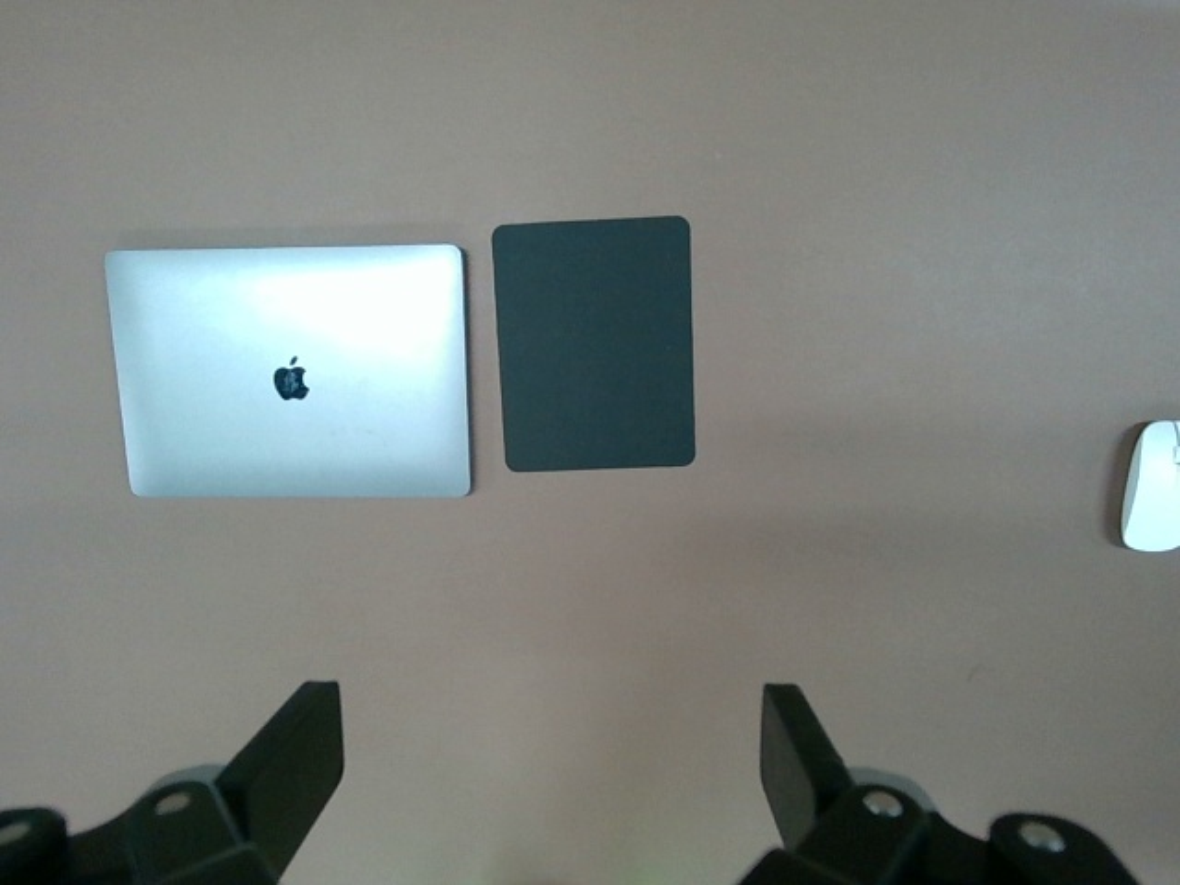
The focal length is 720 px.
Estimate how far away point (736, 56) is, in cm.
56.7
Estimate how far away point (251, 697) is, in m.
0.663
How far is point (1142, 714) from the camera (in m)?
0.646
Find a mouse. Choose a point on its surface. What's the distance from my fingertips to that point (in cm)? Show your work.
Where the fingertips would meet: pixel (550, 720), depth ≈ 16.4 cm
Mouse: pixel (1151, 485), depth ≈ 59.1 cm
Forward = object depth - fingertip depth = 59.1 - 16.4 = 42.7 cm
Right of the fingertips ≈ 47.4 cm
Down from the fingertips ≈ -3.3 cm
Distance = √(forward² + right² + down²) = √(42.7² + 47.4² + (-3.3)²) = 63.9 cm
